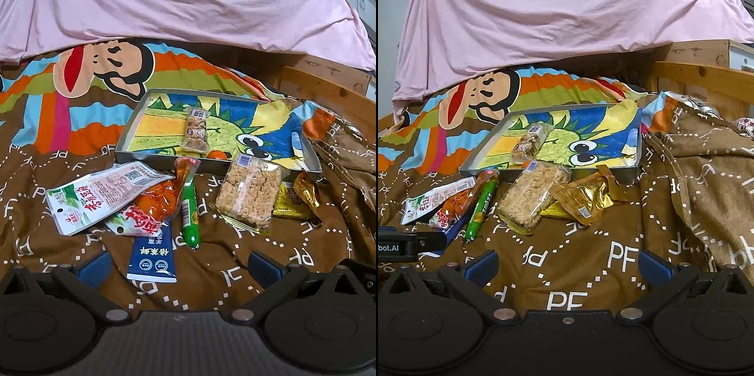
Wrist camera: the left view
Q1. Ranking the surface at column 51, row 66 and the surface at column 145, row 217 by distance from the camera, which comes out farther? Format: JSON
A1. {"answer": "surface at column 51, row 66"}

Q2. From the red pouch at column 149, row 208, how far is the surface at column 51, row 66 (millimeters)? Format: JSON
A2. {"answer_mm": 549}

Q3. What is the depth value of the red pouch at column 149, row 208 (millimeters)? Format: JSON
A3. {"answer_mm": 233}

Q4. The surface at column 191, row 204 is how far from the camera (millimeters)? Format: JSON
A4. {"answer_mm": 259}

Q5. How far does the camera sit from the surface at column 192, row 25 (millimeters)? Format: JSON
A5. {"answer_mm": 546}

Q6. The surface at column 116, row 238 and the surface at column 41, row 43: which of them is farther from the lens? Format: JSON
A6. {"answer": "surface at column 41, row 43"}

